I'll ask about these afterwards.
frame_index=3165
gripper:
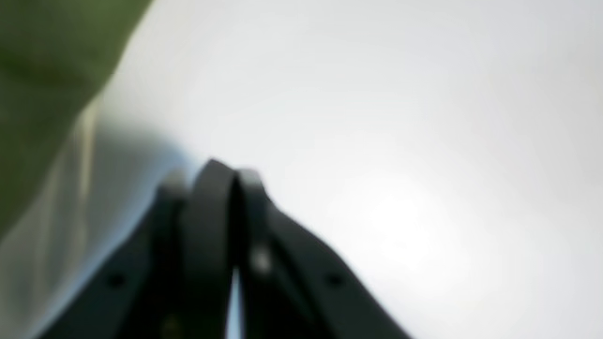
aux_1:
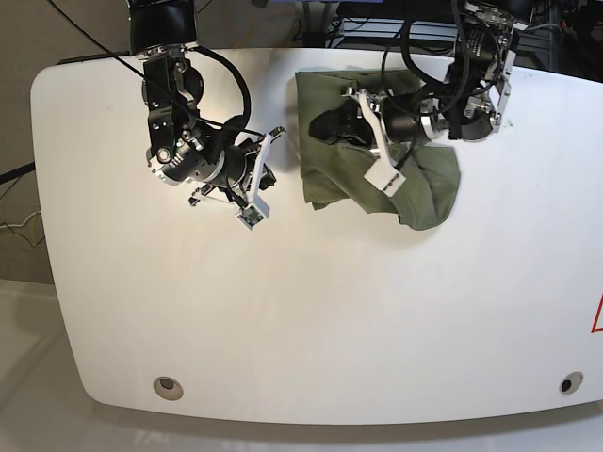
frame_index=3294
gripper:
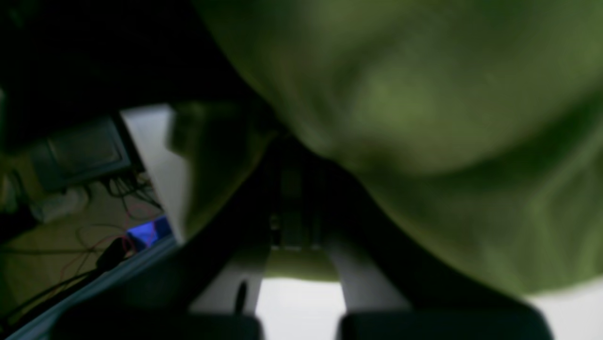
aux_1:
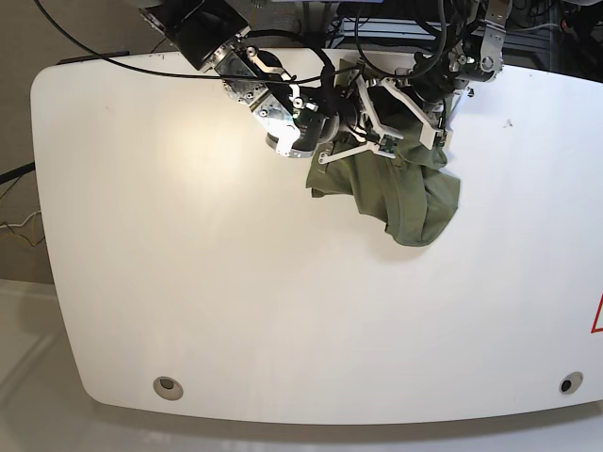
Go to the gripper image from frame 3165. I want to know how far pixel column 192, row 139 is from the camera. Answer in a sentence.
It's 165 millimetres away.
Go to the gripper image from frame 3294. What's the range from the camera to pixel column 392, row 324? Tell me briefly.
Approximately 36 millimetres.
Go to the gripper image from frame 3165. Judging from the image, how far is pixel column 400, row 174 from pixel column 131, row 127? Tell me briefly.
Best guess: 87 millimetres.
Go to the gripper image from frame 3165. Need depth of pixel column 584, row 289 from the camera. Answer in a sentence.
Its depth is about 176 millimetres.
